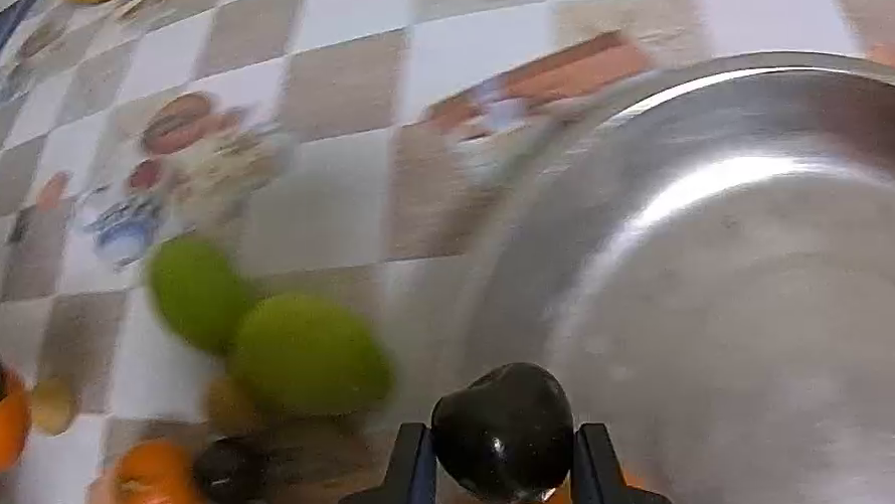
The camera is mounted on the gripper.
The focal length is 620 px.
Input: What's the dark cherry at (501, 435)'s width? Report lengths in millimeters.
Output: 27
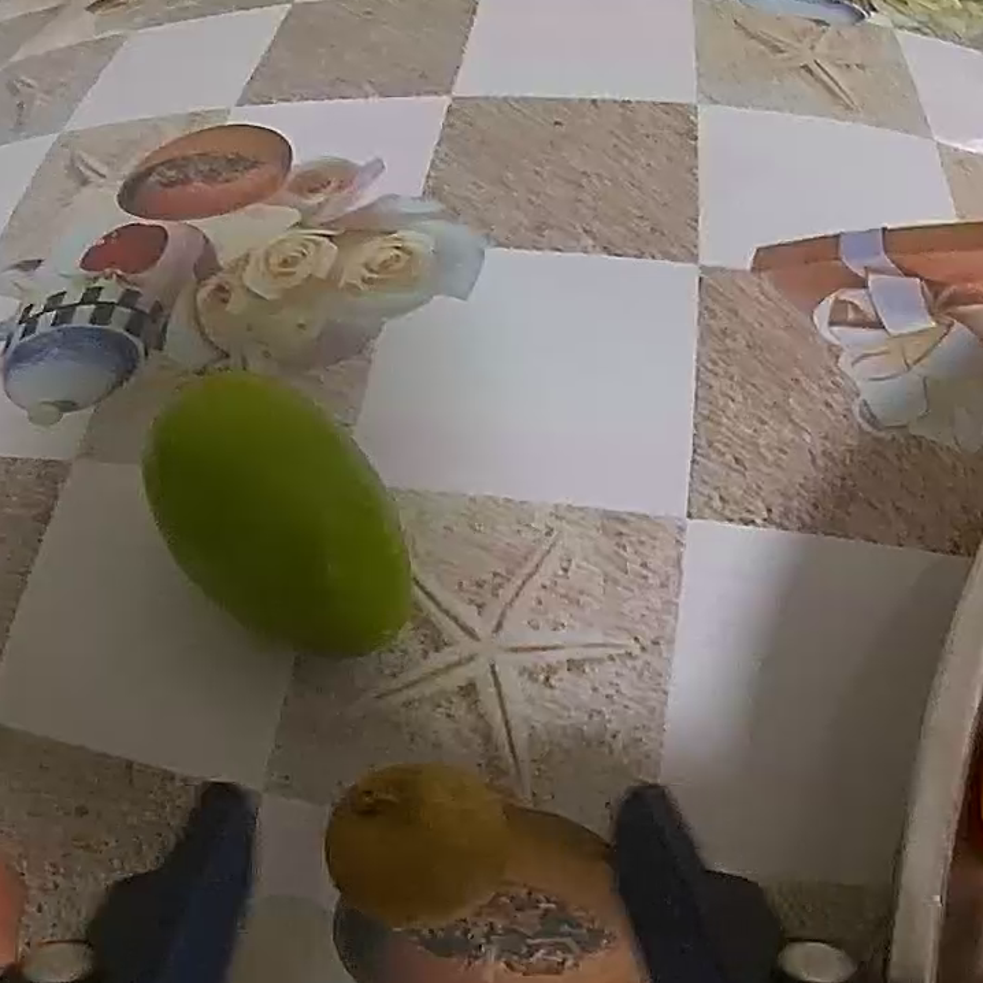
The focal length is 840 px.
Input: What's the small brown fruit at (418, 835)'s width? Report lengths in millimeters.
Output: 26
